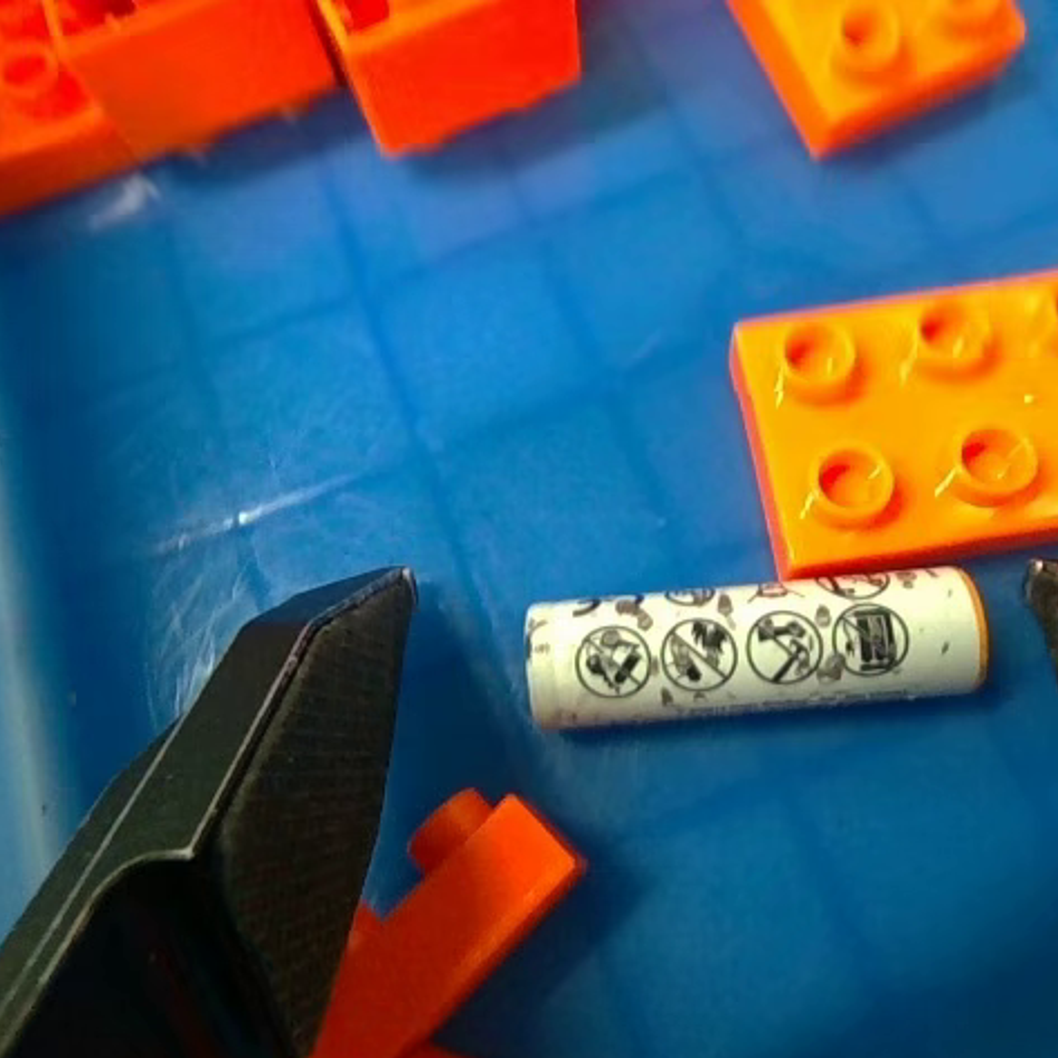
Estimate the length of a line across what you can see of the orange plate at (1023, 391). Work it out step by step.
Actual size: about 3.2 cm
Endpoints: (1006, 277), (1046, 540)
Apparent size = sqrt((1046 - 1006)^2 + (540 - 277)^2) = 266 px
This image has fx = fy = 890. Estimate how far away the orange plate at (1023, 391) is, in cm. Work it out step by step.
Depth = focal length * actual size / apparent size = 890 * 3.2 / 266 = 10.7 cm
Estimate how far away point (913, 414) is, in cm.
10.2
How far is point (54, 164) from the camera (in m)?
0.125
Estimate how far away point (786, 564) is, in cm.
10.2
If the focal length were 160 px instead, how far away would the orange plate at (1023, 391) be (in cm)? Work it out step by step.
Depth = focal length * actual size / apparent size = 160 * 3.2 / 266 = 1.9 cm
